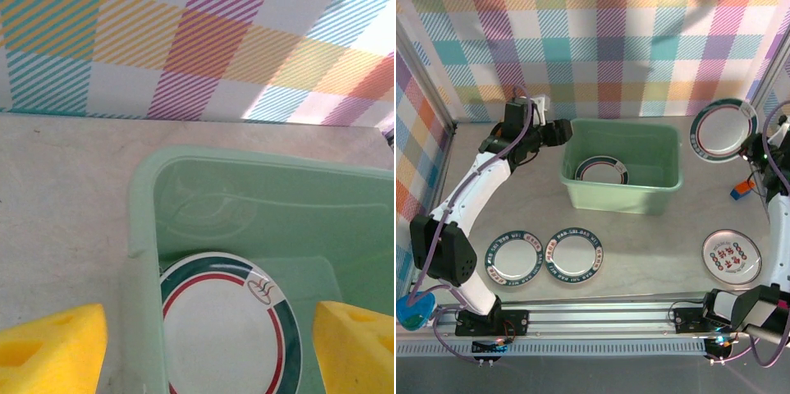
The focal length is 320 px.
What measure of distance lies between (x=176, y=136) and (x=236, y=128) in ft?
0.372

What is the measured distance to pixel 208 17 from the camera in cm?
36.5

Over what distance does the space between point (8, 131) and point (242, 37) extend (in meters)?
0.306

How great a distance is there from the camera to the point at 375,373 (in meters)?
0.060

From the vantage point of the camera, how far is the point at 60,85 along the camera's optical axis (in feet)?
1.306

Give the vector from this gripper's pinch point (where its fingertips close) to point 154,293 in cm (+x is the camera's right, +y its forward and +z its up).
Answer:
(-2.5, 7.5, -1.5)

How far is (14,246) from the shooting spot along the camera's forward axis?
1.081 feet

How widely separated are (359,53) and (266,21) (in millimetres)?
186

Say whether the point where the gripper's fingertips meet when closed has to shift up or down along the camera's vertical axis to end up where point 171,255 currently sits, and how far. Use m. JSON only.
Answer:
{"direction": "down", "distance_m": 0.030}

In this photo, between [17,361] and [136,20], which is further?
[136,20]

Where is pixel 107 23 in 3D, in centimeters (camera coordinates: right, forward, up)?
(-9.5, 34.3, 18.5)

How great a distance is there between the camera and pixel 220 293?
1.137 ft

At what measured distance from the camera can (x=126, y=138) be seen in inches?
17.43

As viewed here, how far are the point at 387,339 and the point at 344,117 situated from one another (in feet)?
2.126

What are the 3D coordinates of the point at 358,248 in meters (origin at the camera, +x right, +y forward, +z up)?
(0.214, 0.420, -0.068)

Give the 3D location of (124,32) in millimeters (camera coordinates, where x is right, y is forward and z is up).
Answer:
(-80, 357, 182)

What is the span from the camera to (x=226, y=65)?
17.21 inches

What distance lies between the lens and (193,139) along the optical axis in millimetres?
488

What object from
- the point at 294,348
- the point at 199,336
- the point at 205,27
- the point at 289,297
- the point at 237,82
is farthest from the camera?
the point at 237,82

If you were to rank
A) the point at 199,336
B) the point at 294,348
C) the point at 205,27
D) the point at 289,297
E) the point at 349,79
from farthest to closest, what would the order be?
1. the point at 349,79
2. the point at 289,297
3. the point at 205,27
4. the point at 294,348
5. the point at 199,336

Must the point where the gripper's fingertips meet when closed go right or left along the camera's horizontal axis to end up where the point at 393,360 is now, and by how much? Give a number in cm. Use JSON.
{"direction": "right", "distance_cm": 3.3}

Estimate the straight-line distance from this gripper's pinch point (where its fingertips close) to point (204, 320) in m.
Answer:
0.250

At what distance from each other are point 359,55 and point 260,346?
0.441 meters

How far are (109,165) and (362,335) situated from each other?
38.2cm

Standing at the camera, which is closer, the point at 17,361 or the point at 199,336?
the point at 17,361

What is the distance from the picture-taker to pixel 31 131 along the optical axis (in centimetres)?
39.5
